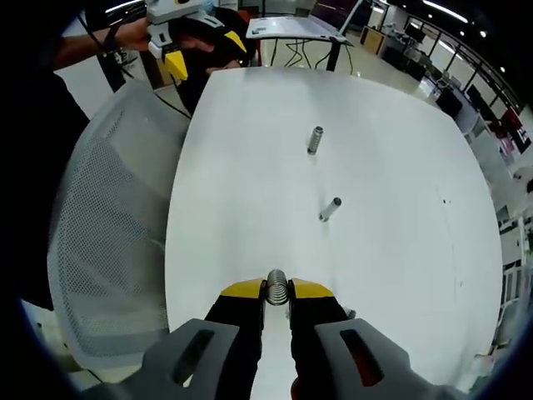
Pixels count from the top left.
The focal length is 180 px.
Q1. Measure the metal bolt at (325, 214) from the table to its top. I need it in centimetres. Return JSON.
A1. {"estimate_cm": 5.8}

